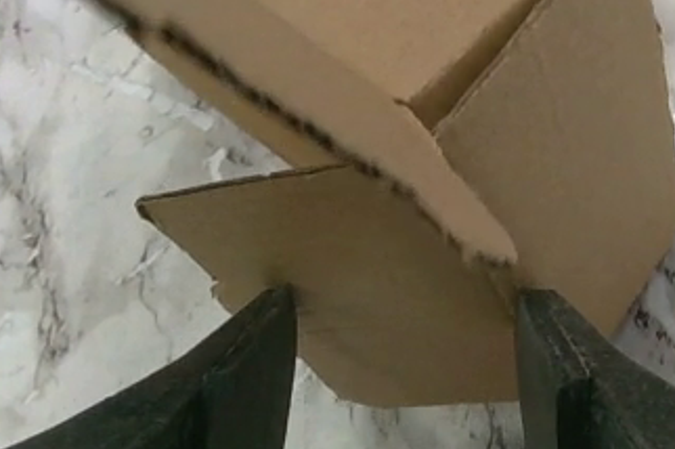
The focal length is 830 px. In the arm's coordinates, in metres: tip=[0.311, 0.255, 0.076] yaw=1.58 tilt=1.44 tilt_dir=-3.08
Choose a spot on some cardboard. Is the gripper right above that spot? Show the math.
Cardboard: pixel (411, 9)
Spot straight below the gripper: (404, 302)
Gap right in the picture ~ 0.017 m
Gap up in the picture ~ 0.031 m
Picture right, in the arm's axes = (cos(yaw), sin(yaw)) = (cos(1.58), sin(1.58)) = (-0.009, 1.000)
Picture up, in the arm's axes = (-sin(yaw), cos(yaw)) = (-1.000, -0.009)
Move = gap right * picture right + gap up * picture up = 0.017 * (-0.009, 1.000) + 0.031 * (-1.000, -0.009) = (-0.031, 0.017) m
New position = tip + move = (0.311, 0.255) + (-0.031, 0.017) = (0.280, 0.272) m
Length of the move = sqrt((-0.031)**2 + 0.017**2) = 0.035 m
Lined up (within 0.02 m)? 0.035 >= 0.02, so no
